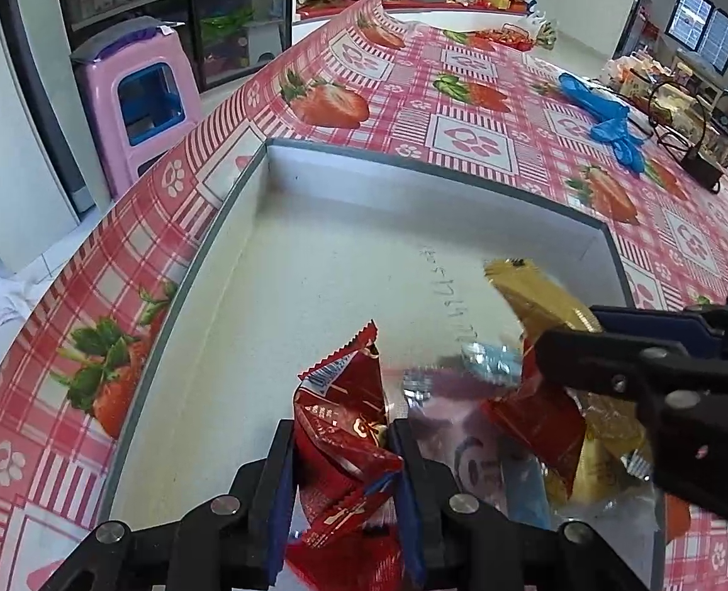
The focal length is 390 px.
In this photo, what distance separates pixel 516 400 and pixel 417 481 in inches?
2.45

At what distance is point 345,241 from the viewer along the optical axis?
200 millimetres

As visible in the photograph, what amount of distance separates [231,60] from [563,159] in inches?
58.61

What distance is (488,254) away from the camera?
208 mm

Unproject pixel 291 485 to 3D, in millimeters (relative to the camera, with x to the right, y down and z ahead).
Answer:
(-19, 49, 90)

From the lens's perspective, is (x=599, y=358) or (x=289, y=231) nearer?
(x=599, y=358)

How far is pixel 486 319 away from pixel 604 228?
10.0cm

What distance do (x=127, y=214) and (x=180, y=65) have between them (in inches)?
40.46

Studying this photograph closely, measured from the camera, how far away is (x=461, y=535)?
66 millimetres

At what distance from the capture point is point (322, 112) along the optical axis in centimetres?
28.1

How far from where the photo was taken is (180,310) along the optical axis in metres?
0.13

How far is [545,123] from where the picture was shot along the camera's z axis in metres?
0.35

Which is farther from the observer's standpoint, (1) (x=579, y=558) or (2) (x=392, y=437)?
(2) (x=392, y=437)

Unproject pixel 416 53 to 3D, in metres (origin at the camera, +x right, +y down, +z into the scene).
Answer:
(0.071, -0.313, 0.425)

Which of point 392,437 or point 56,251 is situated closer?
point 392,437

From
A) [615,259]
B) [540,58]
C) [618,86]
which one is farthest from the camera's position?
[540,58]

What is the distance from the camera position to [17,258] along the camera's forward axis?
2.537 ft

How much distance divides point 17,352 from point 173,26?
43.59 inches

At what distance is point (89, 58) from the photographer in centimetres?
64.5

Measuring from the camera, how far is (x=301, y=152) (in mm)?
198

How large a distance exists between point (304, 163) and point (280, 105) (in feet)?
0.28

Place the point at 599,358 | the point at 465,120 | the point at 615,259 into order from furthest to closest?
1. the point at 465,120
2. the point at 615,259
3. the point at 599,358

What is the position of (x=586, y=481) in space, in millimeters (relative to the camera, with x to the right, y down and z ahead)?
(94, 74, 128)
